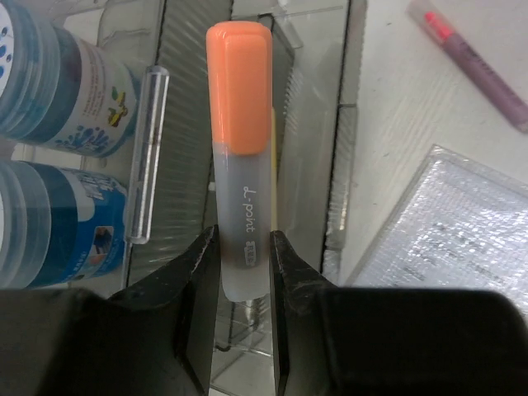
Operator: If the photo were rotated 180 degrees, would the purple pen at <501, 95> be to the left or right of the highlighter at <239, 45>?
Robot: left
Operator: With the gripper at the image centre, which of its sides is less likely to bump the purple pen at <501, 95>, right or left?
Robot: left
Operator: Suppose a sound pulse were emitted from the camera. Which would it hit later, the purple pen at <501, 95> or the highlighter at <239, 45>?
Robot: the purple pen
